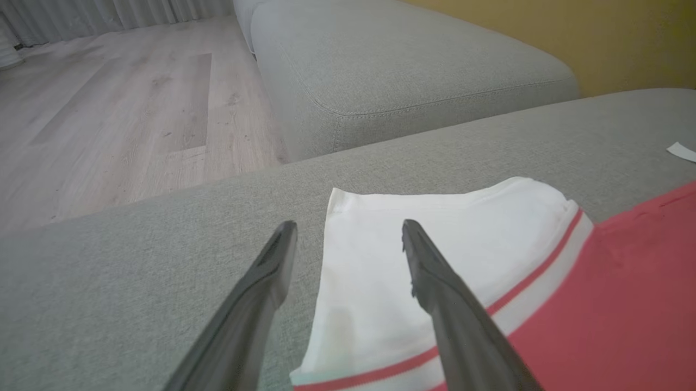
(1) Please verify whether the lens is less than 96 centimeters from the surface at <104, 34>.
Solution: No
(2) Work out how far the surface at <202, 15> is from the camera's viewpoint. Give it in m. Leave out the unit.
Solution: 2.581
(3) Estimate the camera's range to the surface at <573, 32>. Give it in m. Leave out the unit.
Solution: 0.529
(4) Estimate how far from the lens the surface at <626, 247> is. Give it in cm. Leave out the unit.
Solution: 14.8
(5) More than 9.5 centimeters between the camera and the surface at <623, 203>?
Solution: Yes
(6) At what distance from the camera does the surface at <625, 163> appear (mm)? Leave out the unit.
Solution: 207
